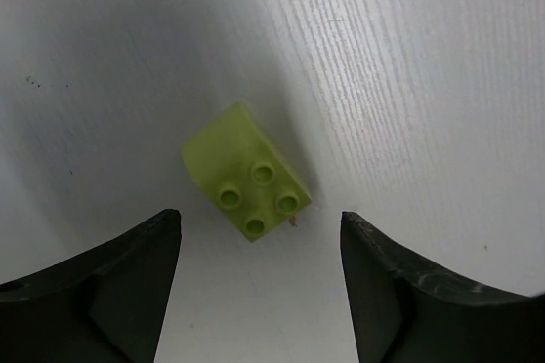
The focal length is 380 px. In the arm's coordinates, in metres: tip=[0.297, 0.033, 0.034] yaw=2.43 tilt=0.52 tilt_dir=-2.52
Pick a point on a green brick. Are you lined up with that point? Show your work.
Green brick: at (232, 160)
Spot straight below the gripper: (257, 214)
Error right in the picture ≈ -0.008 m
Error up in the picture ≈ 0.022 m
Picture right, in the arm's axes = (cos(yaw), sin(yaw)) = (cos(2.43), sin(2.43)) = (-0.757, 0.653)
Picture up, in the arm's axes = (-sin(yaw), cos(yaw)) = (-0.653, -0.757)
Move = error right × picture right + error up × picture up = -0.008 × (-0.757, 0.653) + 0.022 × (-0.653, -0.757) = (-0.008, -0.022) m
Target = tip + move = (0.297, 0.033) + (-0.008, -0.022) = (0.289, 0.011) m
Distance to move = √((-0.008)² + (-0.022)²) = 0.023 m
Lined up (within 0.02 m)? 0.023 ≥ 0.02, so no
